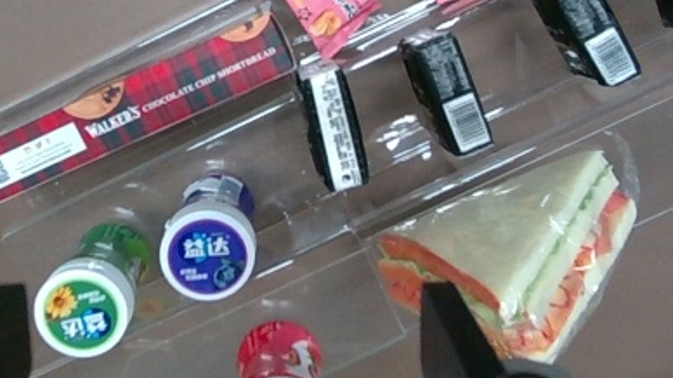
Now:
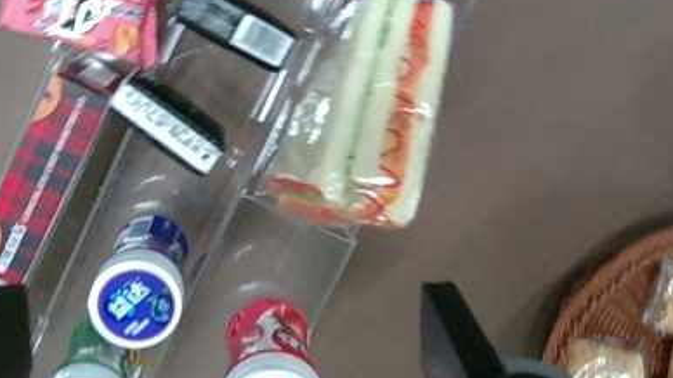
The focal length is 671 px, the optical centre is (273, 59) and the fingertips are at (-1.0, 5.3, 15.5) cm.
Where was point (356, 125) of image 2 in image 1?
[543, 265]
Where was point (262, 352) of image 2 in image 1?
out of view
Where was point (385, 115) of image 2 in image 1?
[564, 271]
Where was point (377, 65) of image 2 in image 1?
[573, 222]
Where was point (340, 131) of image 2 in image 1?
[533, 262]
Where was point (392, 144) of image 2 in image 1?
[560, 301]
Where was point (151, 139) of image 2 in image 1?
[315, 131]
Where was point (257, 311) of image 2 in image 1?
[294, 334]
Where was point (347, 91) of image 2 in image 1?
[550, 231]
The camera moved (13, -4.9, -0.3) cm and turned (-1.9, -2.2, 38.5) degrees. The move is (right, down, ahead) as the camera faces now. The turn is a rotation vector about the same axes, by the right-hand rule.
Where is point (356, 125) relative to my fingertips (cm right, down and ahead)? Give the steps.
In image 1: (543, 265)
Lens distortion: small
With the camera's turn undone = (543, 265) rotated by (1.9, 2.2, -38.5) degrees = (634, 23)
Parallax in x = 634 - 356 = 278 px
Pixels from centre = 634 - 273 = 361 px
Depth = (focal length · move right - pixels from centre · move ahead) / parallax = (671 · 13 - 361 · (-0.3)) / 278 = (8723 - (-108.3)) / 278 = 8831.3 / 278 = 31.8 cm
Right of the camera = (x - centre x) · depth / focal length = (356 - 273) · 31.8 / 671 = 3.9 cm
Down from the camera = (y - centre y) · depth / focal length = (125 - 59) · 31.8 / 671 = 3.1 cm
Offset = (right, down, depth) - fingertips = (3.9, 3.1, 31.8) - (-1.0, 5.3, 15.5) = (4.9, -2.2, 16.3) cm
Between the fingers? no
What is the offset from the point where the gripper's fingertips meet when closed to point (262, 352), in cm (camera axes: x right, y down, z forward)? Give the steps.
In image 1: out of view, so can't triangulate
Estimated depth ≈ 35.1 cm
Right of the camera ≈ -0.5 cm
Down from the camera ≈ 15.5 cm
Offset = (right, down, depth) - fingertips = (-0.5, 15.5, 35.1) - (-1.0, 5.3, 15.5) = (0.5, 10.2, 19.6) cm
Between the fingers? no
